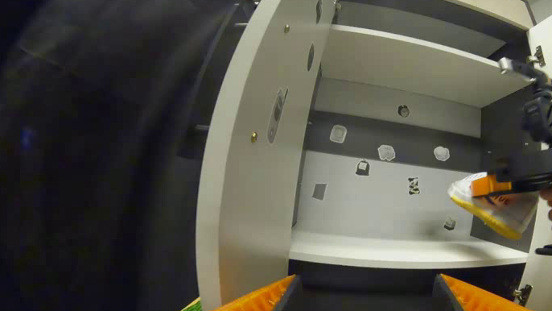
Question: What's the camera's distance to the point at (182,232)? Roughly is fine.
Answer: 0.77 m

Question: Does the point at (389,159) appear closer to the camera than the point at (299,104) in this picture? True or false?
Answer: false

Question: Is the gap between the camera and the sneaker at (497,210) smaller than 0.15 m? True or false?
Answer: false

